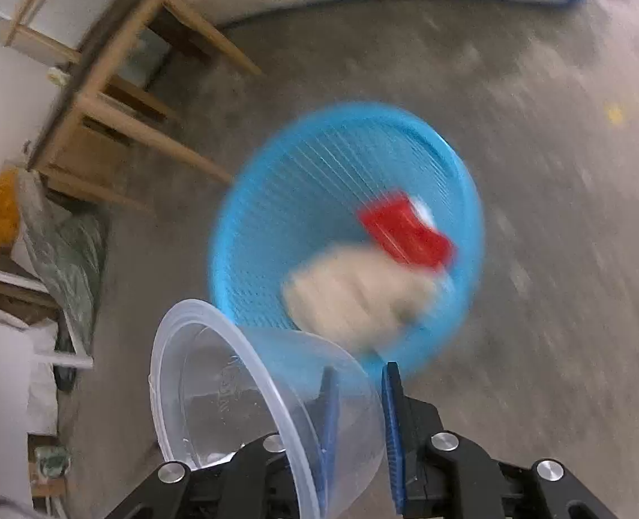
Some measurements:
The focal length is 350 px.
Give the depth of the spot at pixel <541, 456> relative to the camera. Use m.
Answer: 0.30m
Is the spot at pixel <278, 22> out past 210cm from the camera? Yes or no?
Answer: No
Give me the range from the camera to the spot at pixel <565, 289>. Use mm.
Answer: 338mm
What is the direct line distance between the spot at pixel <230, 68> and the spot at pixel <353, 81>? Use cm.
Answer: 52cm
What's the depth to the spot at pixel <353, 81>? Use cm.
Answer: 62cm
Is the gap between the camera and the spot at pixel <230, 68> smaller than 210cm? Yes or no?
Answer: Yes
